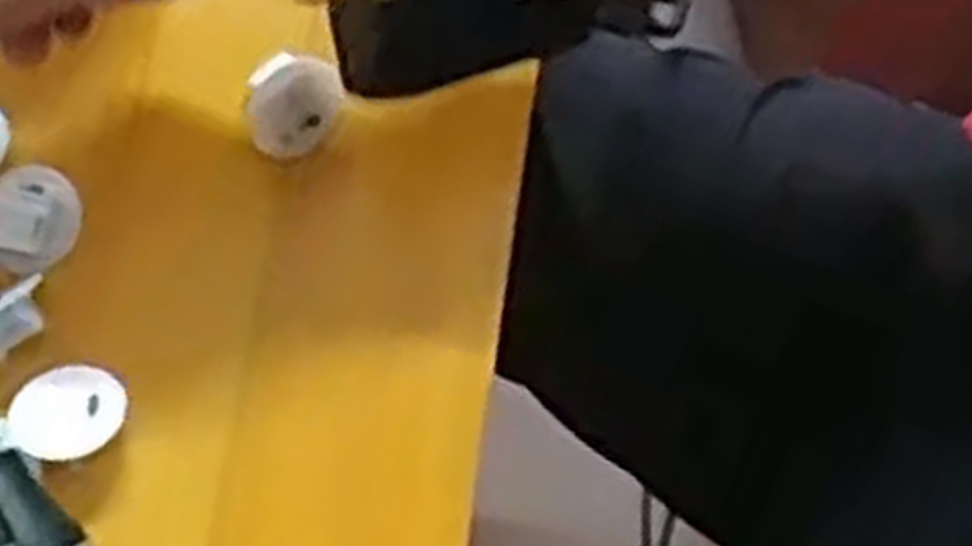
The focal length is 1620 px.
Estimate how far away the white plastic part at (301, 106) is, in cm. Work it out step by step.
Endpoints: (290, 51), (290, 162)
Real size ≈ 3.6 cm
Apparent size = 162 - 51 = 111 px
Depth = focal length · real size / apparent size = 1620 · 3.6 / 111 = 52.5 cm
